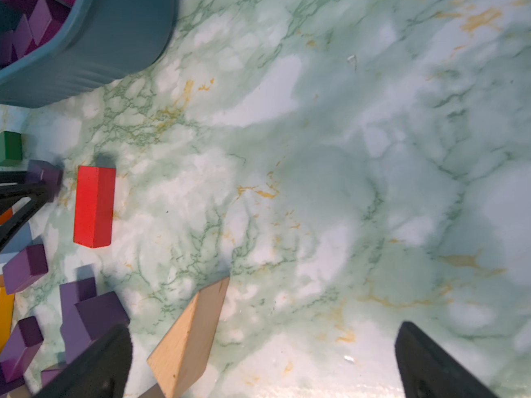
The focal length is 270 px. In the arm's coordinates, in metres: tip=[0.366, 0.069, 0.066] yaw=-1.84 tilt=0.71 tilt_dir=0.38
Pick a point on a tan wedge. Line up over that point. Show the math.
Tan wedge: at (187, 337)
Spot straight below the gripper: (307, 292)
Offset right in the image ≈ -0.057 m
Offset up in the image ≈ -0.023 m
Image right, in the arm's axes = (cos(yaw), sin(yaw)) = (cos(-1.84), sin(-1.84)) = (-0.266, -0.964)
Image up, in the arm's axes = (-sin(yaw), cos(yaw)) = (0.964, -0.266)
Move = offset right * image right + offset up * image up = -0.057 * (-0.266, -0.964) + (-0.023) * (0.964, -0.266) = (-0.007, 0.061) m
New position = tip + move = (0.366, 0.069) + (-0.007, 0.061) = (0.359, 0.130) m
Length of the move = sqrt((-0.007)^2 + 0.061^2) = 0.061 m
Lined up before the move (within 0.02 m)? 0.061 >= 0.02, so no
